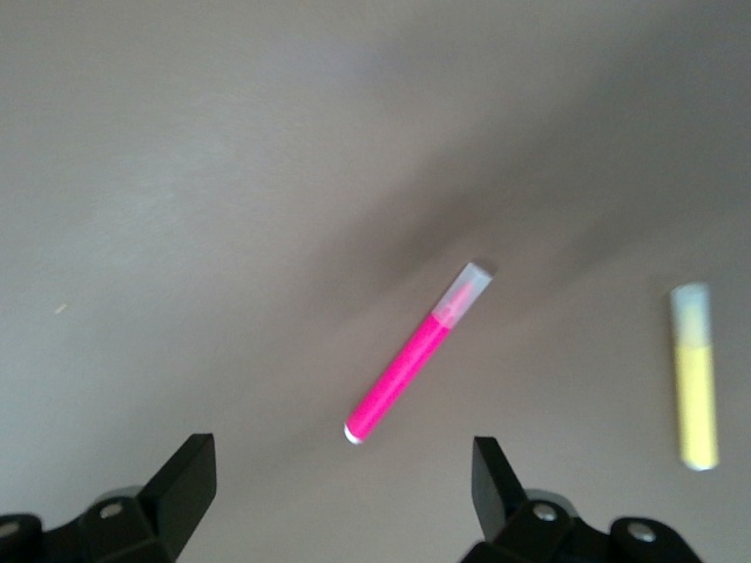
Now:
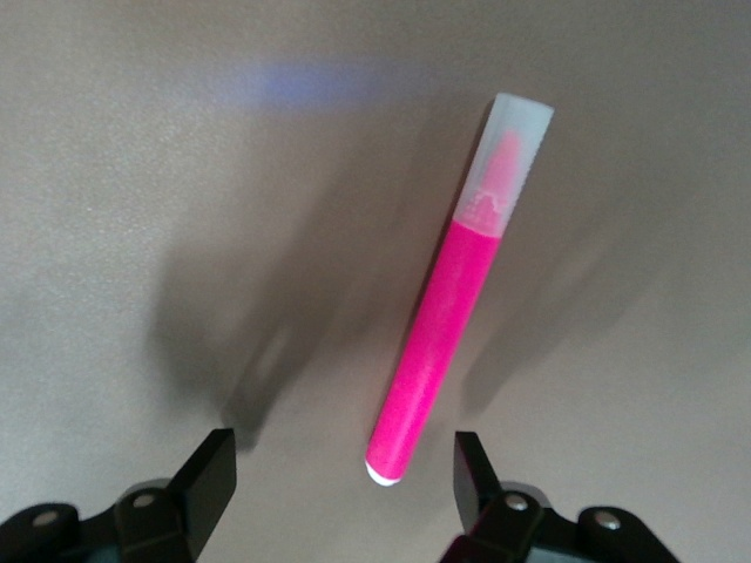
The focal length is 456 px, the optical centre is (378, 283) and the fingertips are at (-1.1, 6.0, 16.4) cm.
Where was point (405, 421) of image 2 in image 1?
[376, 406]
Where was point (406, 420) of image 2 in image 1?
[376, 405]
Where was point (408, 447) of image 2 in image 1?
[378, 421]
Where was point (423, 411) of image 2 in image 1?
[389, 402]
